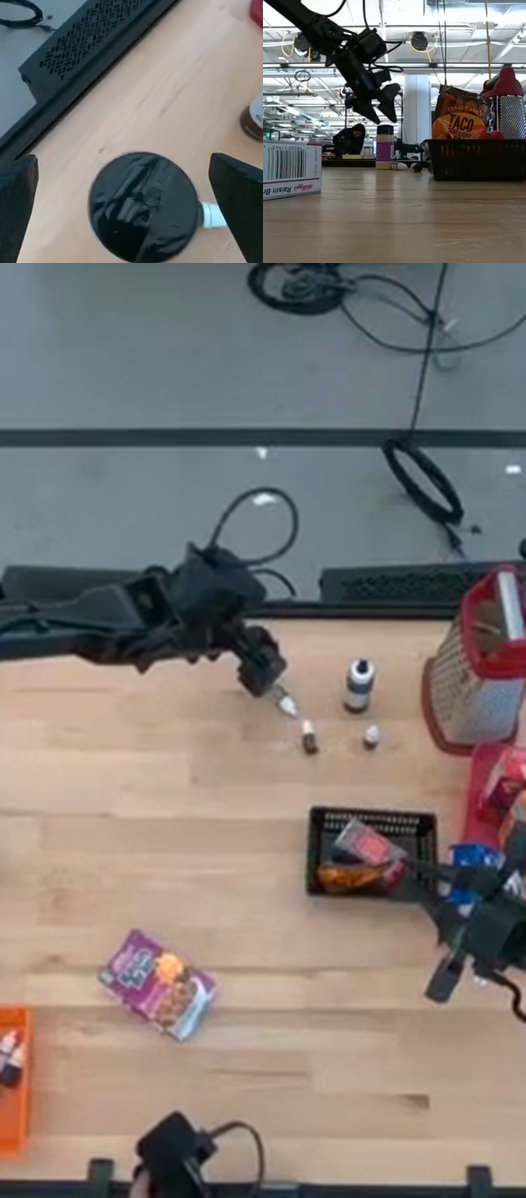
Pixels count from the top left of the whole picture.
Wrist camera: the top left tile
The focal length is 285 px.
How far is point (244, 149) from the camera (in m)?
0.231
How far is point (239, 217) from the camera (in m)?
0.088
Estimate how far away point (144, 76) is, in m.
0.267
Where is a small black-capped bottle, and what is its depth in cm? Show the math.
Pixel: (144, 208)
Edge pixels: (98, 236), (189, 180)
Size in the image = √((189 − 98)² + (236 − 180)²) = 107 px
Physical size ≈ 4.3 cm
Depth = focal length × physical size / size in the image = 285 × 4.3 / 107 = 11.5 cm
